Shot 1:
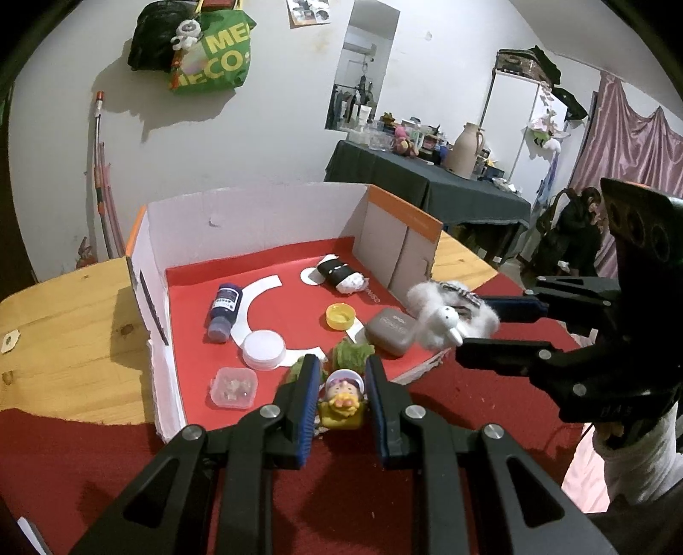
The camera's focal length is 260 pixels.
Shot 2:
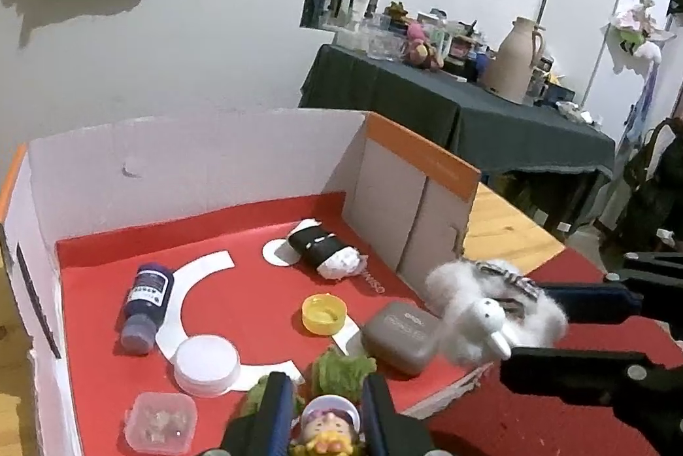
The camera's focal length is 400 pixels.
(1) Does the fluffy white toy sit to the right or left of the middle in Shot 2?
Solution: right
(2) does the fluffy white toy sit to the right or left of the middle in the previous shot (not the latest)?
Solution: right
